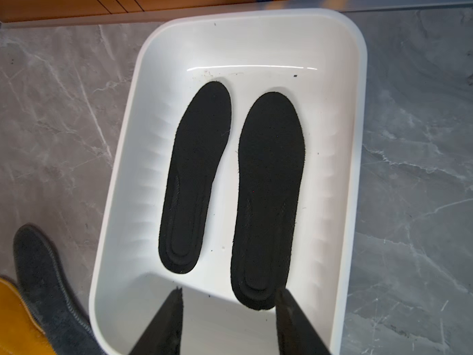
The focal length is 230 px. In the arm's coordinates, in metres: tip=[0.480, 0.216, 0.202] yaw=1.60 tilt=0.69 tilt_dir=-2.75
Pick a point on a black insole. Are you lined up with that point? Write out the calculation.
Black insole: at (203, 129)
Going straight down, the gripper lands at: (274, 247)
Offset right in the picture ≈ -0.090 m
Offset up in the picture ≈ 0.140 m
Picture right, in the arm's axes = (cos(yaw), sin(yaw)) = (cos(1.60), sin(1.60)) = (-0.029, 1.000)
Picture up, in the arm's axes = (-sin(yaw), cos(yaw)) = (-1.000, -0.029)
Move = offset right * picture right + offset up * picture up = -0.090 * (-0.029, 1.000) + 0.140 * (-1.000, -0.029) = (-0.137, -0.094) m
New position = tip + move = (0.480, 0.216) + (-0.137, -0.094) = (0.343, 0.122) m
Distance to move = sqrt((-0.137)^2 + (-0.094)^2) = 0.166 m
Lined up (within 0.02 m)? 0.166 >= 0.02, so no
